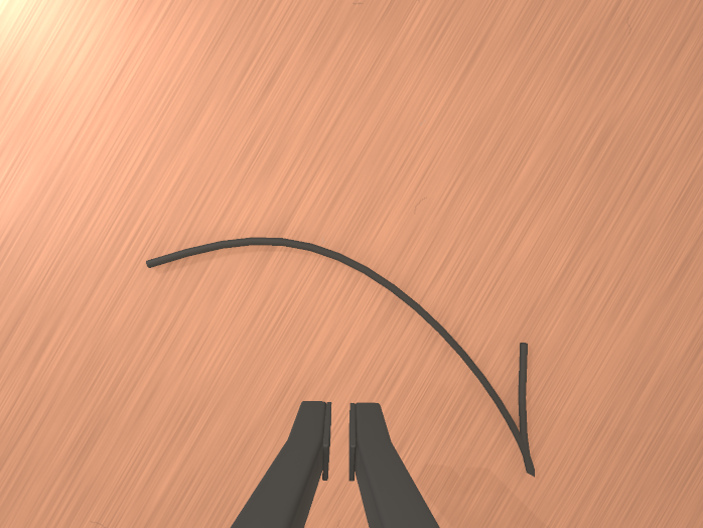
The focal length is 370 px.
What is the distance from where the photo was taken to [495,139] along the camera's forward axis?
17.1 centimetres

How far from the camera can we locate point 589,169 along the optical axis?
0.177m

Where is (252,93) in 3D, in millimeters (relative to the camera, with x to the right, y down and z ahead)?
(-42, -73, 158)

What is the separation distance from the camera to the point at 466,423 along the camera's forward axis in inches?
7.04

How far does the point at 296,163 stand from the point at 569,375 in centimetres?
16.3

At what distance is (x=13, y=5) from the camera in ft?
0.480

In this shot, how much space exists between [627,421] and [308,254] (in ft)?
0.584

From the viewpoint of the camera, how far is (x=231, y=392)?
166mm

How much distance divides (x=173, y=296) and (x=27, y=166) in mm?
77

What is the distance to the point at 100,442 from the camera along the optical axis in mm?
161

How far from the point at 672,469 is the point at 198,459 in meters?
0.232

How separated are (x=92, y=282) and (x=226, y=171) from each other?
0.073 m

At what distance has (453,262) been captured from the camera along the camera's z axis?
0.173 metres

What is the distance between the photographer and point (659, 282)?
0.185 meters

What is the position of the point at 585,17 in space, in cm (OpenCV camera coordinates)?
(10.7, -11.3, 17.2)

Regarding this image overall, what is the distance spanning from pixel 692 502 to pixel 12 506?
12.66 inches

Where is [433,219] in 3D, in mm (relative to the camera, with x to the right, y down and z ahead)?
(37, -20, 170)

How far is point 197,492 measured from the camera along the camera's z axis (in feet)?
0.548
